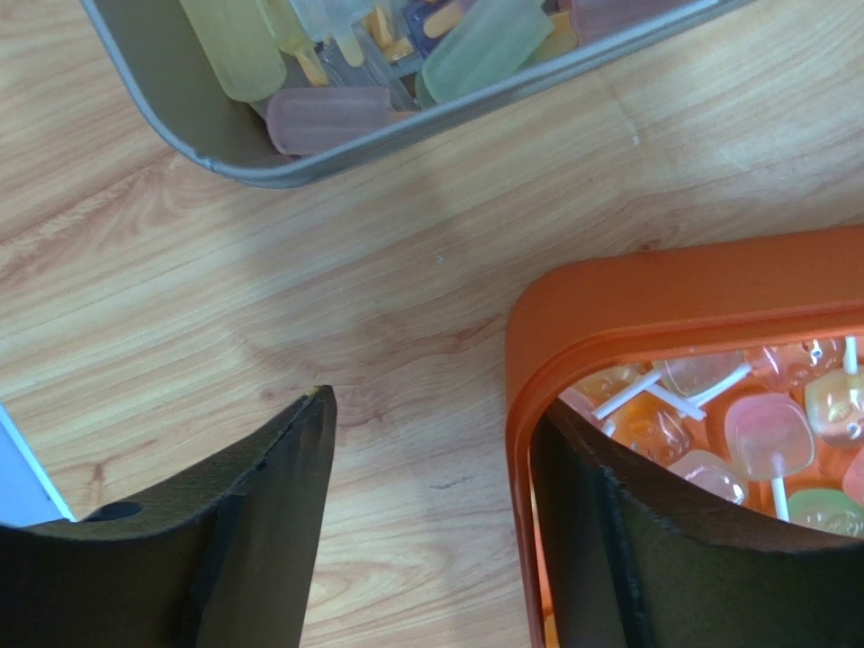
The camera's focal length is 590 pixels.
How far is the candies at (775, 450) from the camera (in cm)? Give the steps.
Physical size ≈ 2.1 cm
Opposite edges: (745, 475), (808, 424)
Apparent size = √((808 - 745)² + (475 - 424)²) = 81 px
Depth = focal length × physical size / apparent size = 590 × 2.1 / 81 = 15.3 cm
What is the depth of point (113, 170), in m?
0.155
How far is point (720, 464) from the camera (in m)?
0.157
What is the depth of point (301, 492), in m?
0.110
